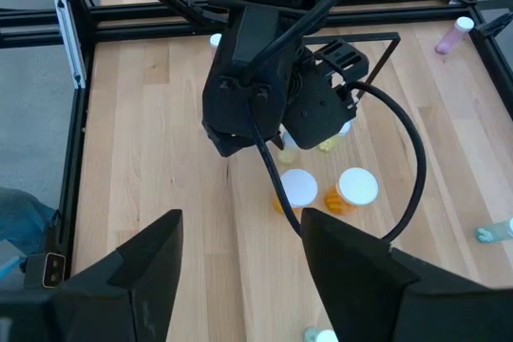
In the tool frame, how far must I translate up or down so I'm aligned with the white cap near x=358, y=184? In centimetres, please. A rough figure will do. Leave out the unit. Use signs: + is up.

-9

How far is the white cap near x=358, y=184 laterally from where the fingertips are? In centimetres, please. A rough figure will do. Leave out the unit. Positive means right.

+16

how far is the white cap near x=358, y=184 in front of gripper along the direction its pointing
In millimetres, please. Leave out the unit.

231

